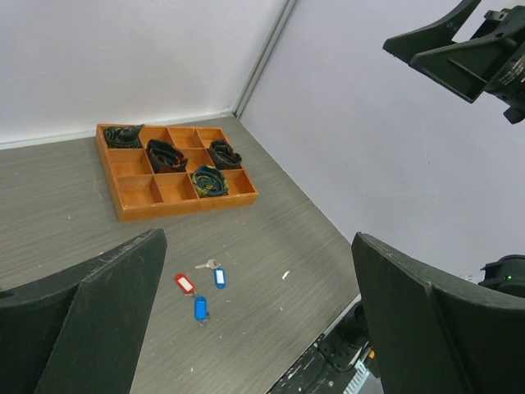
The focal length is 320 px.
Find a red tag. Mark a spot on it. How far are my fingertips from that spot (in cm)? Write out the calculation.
Where the fingertips would meet: pixel (257, 235), depth ~ 14.9 cm
Red tag: pixel (181, 279), depth ~ 65.5 cm
Forward = object depth - fingertip depth = 65.5 - 14.9 = 50.6 cm
Right of the fingertips ~ -16.3 cm
Down from the fingertips ~ 14.8 cm
Straight-line distance = sqrt(forward**2 + right**2 + down**2) = sqrt(50.6**2 + (-16.3)**2 + 14.8**2) = 55.2 cm
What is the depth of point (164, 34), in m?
0.76
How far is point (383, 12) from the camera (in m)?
0.78
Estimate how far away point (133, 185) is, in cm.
73.2
